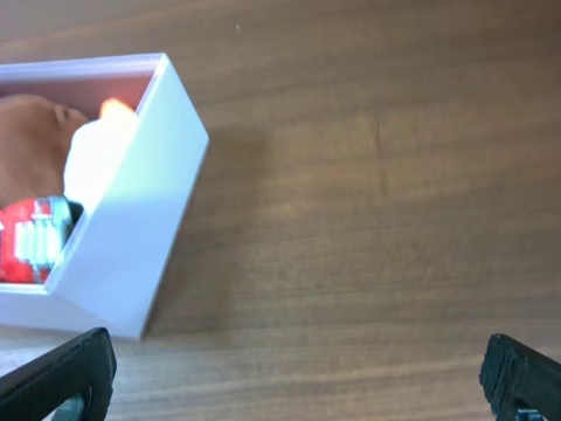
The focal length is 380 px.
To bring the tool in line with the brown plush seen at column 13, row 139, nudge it left.
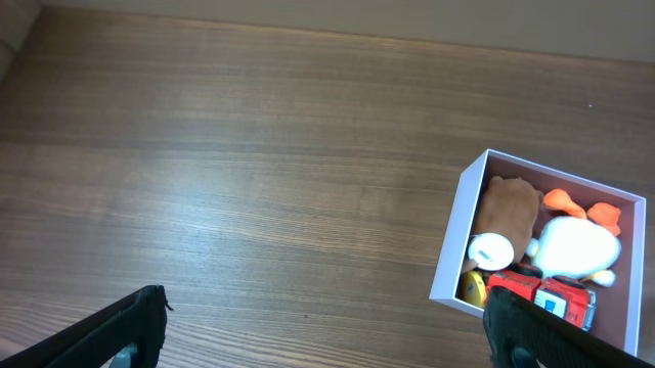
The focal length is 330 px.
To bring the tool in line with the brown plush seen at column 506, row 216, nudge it right.
